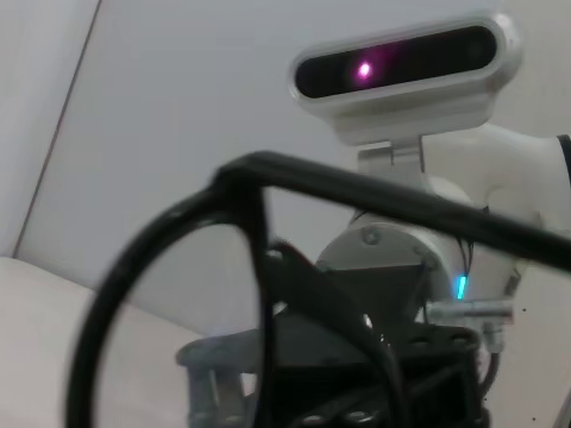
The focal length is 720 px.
What's the depth of point column 276, row 32 in this frame?
[A] 18.7 inches
[B] 29.3 inches
[C] 46.0 inches
[B]
Is point column 533, row 105 nearer to the camera than point column 13, row 408, or the other way round?
[A] point column 13, row 408
[B] point column 533, row 105
[A]
dist point column 544, row 378 to point column 13, row 408?
[A] 59.7 inches
[B] 98.1 inches
[A]
